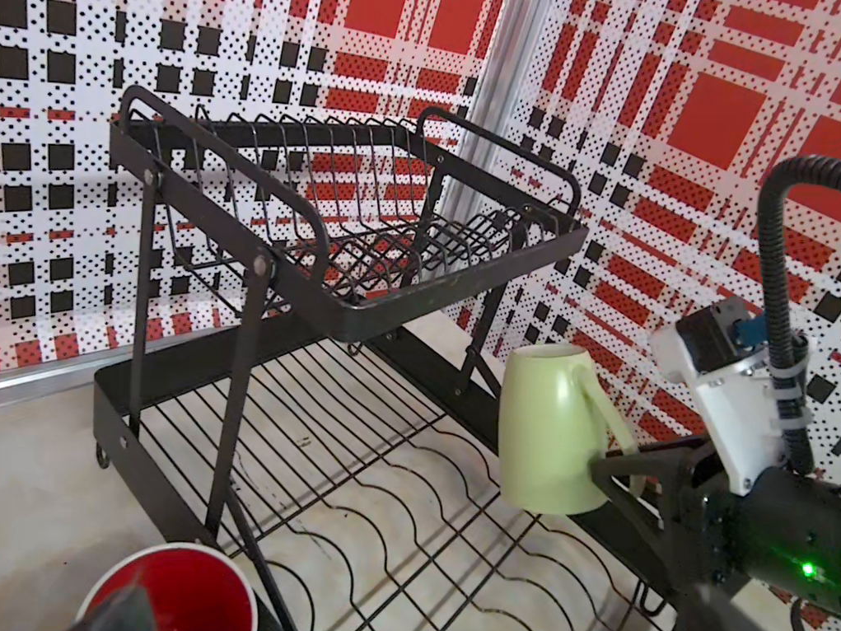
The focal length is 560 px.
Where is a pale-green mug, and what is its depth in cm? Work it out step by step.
Position in the image: (562, 418)
Edge pixels: (499, 429), (628, 429)
Apparent span = 628 - 499 = 129 px
Actual span ≈ 8.9 cm
Depth = focal length * actual span / apparent span = 560 * 8.9 / 129 = 38.6 cm
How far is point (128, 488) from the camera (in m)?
0.42
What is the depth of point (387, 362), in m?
0.61
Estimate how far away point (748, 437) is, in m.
0.30
